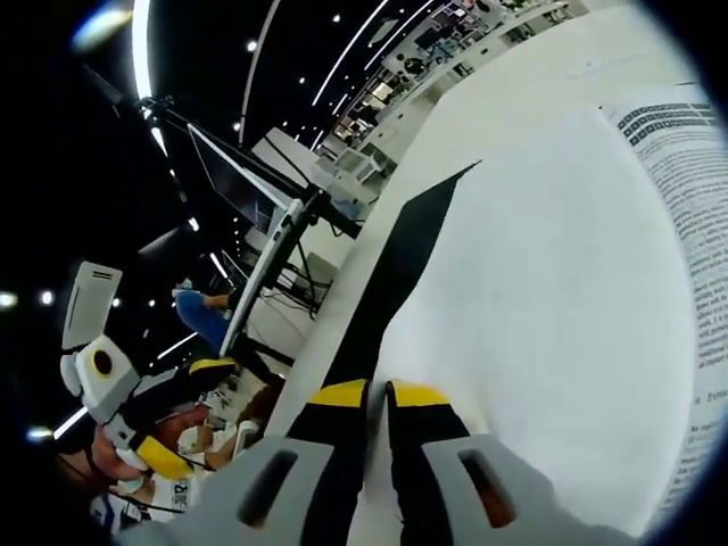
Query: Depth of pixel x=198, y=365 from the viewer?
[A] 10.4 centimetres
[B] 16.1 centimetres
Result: [B]
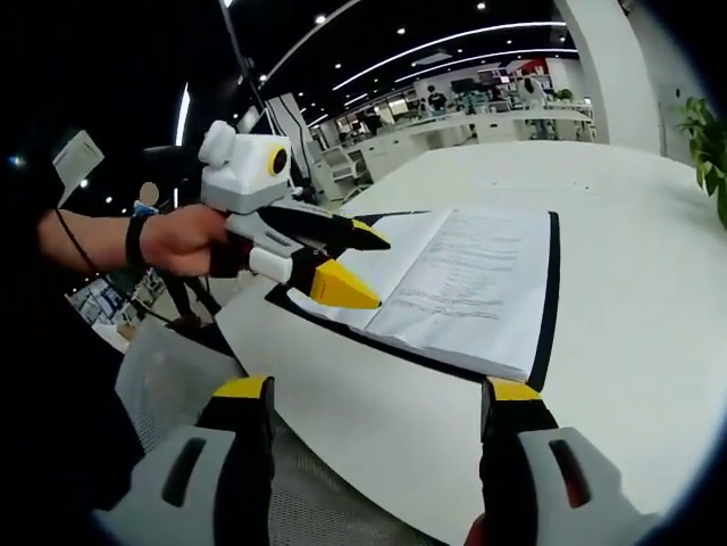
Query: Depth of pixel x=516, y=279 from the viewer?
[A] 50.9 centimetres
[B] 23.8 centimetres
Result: [B]
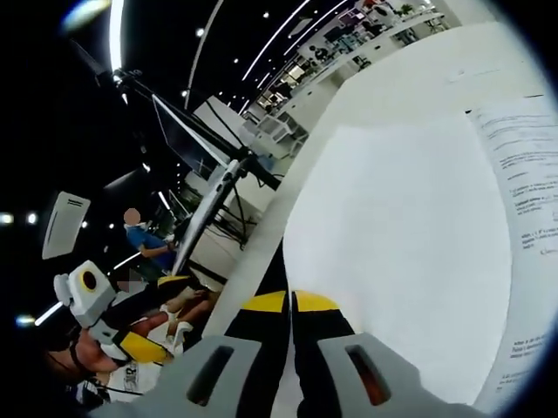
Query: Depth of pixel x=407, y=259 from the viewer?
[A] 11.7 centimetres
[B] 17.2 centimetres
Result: [A]
